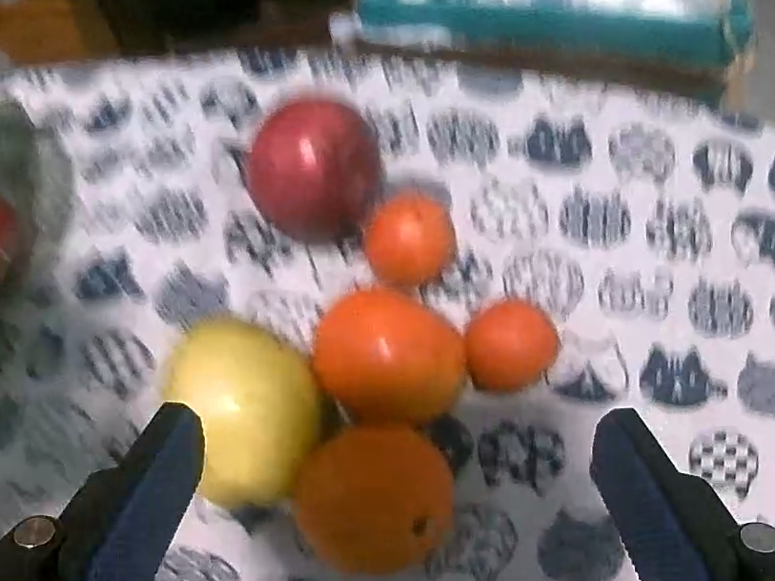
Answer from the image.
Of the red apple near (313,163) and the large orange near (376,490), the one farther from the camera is the red apple.
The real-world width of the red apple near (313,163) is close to 6.6 cm.
